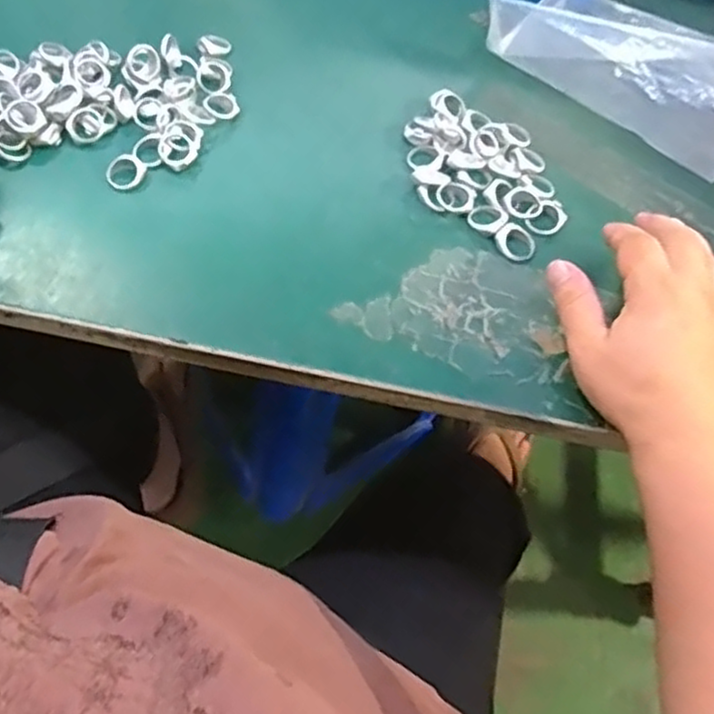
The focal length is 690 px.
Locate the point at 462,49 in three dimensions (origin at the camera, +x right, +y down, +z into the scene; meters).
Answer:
(0.079, -0.236, 0.532)

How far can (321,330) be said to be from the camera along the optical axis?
38.7 cm

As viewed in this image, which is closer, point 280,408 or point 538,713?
point 280,408

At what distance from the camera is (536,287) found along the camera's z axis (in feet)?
1.381

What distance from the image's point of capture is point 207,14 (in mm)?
528

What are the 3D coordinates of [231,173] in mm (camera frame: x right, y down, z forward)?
(-82, -119, 436)

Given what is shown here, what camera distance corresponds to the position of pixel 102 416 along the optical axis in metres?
0.560

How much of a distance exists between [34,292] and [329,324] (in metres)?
0.165

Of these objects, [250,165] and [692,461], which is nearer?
[692,461]

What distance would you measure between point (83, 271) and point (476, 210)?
0.794 feet

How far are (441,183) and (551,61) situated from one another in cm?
15.0

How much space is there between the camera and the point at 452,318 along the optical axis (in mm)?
402

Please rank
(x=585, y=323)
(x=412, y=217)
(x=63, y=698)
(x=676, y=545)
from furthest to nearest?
(x=412, y=217) > (x=585, y=323) > (x=676, y=545) > (x=63, y=698)

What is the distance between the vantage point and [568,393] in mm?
388

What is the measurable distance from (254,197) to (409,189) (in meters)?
0.099

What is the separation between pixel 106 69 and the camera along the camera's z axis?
17.92 inches

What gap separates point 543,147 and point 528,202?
2.69 inches

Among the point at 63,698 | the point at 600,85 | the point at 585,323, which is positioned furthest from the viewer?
the point at 600,85

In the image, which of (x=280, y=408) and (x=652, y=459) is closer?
(x=652, y=459)

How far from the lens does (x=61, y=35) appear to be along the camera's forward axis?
19.52 inches

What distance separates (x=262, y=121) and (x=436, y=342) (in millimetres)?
200

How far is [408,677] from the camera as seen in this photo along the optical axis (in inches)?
16.07

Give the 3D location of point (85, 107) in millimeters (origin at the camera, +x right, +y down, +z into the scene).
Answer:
(-178, -164, 433)
